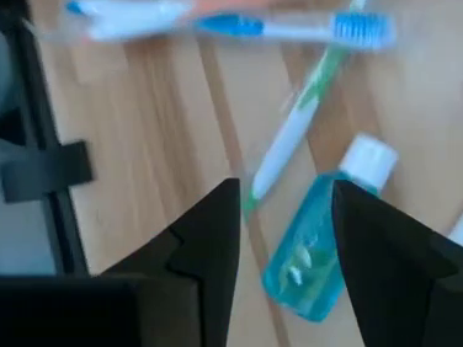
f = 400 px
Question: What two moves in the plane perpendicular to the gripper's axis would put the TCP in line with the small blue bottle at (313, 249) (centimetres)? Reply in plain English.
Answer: To line the gripper up with the small blue bottle at (313, 249) in its own frame, it should move 2.0 cm right and 6.7 cm down.

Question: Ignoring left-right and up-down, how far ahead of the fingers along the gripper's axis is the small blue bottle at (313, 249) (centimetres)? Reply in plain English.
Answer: Counting only the direction the gripper points, the small blue bottle at (313, 249) is ahead of the jaw tips by 6.4 cm.

